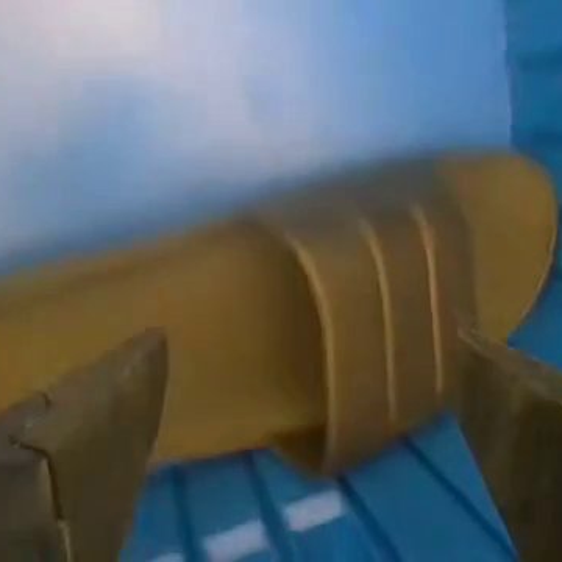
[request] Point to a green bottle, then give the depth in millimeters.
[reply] The camera can't see the green bottle from here.
